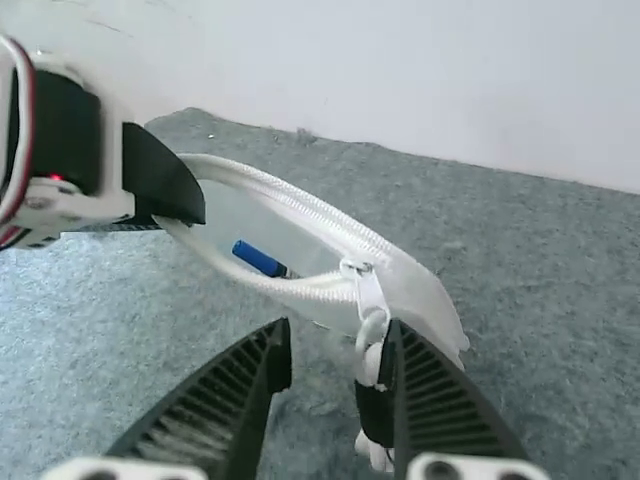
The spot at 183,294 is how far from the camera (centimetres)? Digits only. 41.3
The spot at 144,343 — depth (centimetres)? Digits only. 37.6
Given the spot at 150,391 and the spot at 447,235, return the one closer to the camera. spot at 150,391
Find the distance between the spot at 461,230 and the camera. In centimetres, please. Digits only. 42.1
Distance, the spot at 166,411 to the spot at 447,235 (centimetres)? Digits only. 36.3
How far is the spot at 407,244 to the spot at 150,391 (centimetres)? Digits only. 24.7
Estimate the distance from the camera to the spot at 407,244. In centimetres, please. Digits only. 41.8
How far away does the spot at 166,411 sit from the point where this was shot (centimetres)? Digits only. 8.8
